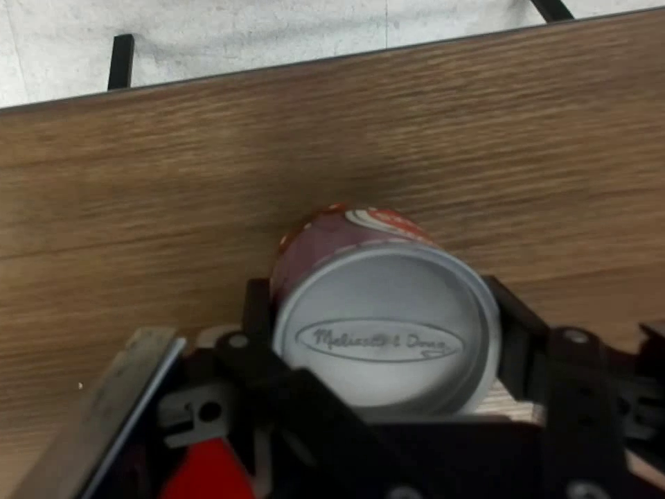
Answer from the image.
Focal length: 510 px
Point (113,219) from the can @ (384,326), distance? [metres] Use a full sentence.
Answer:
The distance separating point (113,219) and the can @ (384,326) is roughly 0.134 metres.
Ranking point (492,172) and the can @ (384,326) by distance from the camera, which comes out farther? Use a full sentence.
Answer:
Looking at point (492,172) and the can @ (384,326), the one further back is point (492,172).
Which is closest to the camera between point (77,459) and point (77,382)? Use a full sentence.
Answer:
Between point (77,459) and point (77,382), the lens is nearest to point (77,459).
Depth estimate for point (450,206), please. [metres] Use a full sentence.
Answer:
The depth at point (450,206) is 0.229 metres.
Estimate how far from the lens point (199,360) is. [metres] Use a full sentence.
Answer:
Relative to the camera, point (199,360) sits at a depth of 0.118 metres.
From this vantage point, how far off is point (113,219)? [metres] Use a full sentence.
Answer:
Point (113,219) is at a depth of 0.213 metres.
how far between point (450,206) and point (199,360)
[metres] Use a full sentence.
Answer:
From point (450,206) to point (199,360) it is 0.145 metres.
